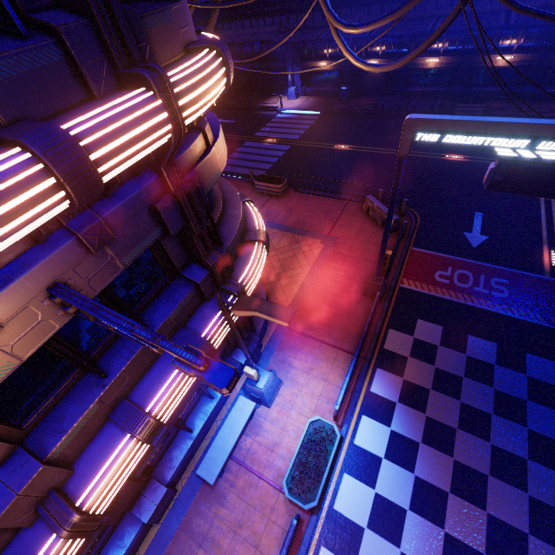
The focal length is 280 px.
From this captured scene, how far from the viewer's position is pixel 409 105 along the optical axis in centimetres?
2384

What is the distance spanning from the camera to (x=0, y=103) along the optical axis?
307cm

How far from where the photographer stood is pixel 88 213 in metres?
4.20

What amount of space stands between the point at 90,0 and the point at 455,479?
12.7m

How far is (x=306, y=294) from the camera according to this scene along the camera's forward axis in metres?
12.8

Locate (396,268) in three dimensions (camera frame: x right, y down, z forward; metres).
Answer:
(5.65, -0.43, 13.15)

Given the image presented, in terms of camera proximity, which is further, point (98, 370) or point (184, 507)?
point (184, 507)

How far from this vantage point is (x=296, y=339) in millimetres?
11438

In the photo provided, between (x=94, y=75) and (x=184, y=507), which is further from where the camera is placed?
(x=184, y=507)

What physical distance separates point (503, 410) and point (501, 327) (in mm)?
3293

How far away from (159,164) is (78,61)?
5.25 feet

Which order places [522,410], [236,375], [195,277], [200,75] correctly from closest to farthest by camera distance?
[236,375]
[200,75]
[195,277]
[522,410]

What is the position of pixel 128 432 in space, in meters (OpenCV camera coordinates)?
(-2.86, 2.98, 5.34)

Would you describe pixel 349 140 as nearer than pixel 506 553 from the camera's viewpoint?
No

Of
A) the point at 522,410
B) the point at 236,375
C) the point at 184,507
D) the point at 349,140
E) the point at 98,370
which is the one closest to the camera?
the point at 236,375

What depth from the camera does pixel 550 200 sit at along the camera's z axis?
15.0 meters

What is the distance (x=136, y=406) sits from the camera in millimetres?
5734

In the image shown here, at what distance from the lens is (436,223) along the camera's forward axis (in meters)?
15.0

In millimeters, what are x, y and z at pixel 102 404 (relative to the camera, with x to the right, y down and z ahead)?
(-3397, 2470, 5395)

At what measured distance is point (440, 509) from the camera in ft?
25.2

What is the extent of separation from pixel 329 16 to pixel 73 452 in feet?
39.2

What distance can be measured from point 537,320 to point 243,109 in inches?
1257

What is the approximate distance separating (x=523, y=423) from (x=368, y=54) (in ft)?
101
